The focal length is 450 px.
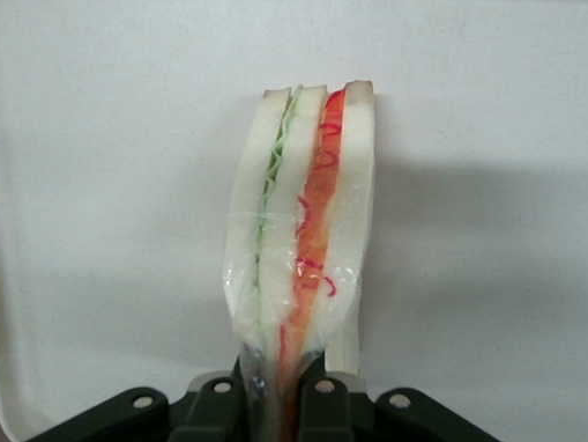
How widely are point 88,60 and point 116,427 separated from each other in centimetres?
16.8

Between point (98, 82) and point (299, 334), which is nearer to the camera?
point (299, 334)

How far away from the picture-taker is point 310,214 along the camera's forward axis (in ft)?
0.497

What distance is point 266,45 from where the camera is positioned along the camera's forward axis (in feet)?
0.647

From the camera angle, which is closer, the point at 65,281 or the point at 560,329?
the point at 560,329

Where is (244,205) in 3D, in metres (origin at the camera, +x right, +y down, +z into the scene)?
(-0.017, -0.006, 0.157)

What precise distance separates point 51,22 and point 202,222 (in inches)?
4.44

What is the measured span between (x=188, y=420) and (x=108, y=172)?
0.498ft

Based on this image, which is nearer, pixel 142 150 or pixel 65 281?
pixel 142 150

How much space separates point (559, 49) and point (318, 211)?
0.429 feet

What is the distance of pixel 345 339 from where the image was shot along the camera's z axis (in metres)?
0.177

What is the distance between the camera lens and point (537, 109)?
19.1cm

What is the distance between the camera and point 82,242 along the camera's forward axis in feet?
0.773

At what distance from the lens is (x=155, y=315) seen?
0.243 m

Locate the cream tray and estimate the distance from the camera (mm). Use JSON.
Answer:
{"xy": [87, 156], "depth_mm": 222}

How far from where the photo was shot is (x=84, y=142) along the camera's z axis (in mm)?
220

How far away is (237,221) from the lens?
15.4cm

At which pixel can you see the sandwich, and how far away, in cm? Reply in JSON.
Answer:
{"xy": [303, 228], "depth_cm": 14.9}

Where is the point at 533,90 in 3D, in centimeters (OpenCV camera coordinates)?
(10.5, -5.7, 18.9)
